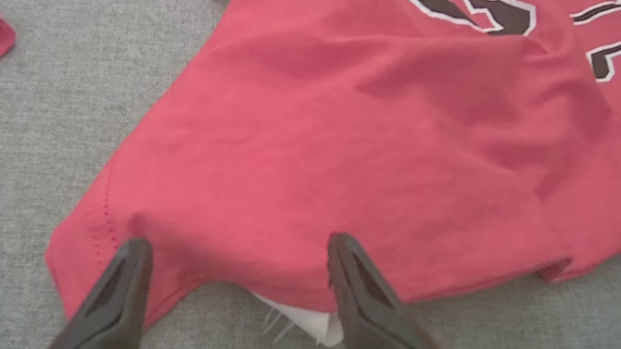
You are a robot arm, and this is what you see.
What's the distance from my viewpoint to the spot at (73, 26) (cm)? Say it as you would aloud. Eighteen centimetres
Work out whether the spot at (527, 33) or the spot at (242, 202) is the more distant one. The spot at (527, 33)
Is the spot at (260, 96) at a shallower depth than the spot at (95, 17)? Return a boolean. True
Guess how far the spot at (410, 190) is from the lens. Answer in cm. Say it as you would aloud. Fourteen centimetres
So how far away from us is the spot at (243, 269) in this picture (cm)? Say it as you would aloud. Twelve centimetres
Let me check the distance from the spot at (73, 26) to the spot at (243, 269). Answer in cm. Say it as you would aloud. Thirteen centimetres
